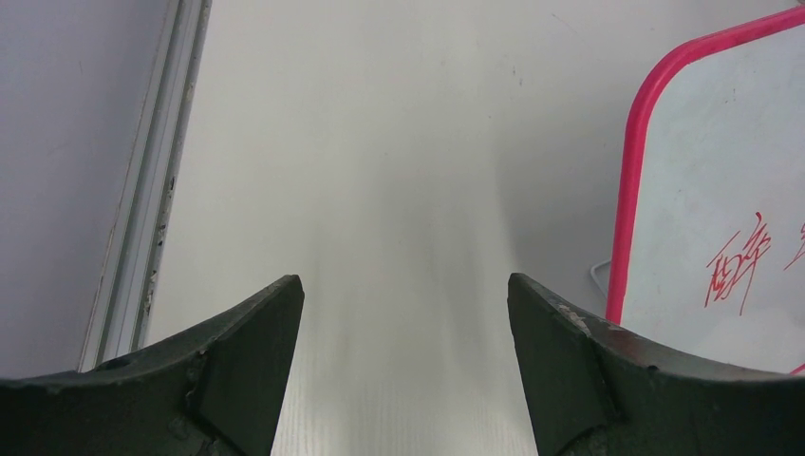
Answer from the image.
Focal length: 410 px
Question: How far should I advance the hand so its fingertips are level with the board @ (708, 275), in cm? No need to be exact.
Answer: About 3 cm.

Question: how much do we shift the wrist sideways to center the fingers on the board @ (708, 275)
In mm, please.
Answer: About 158 mm to the right, I think.

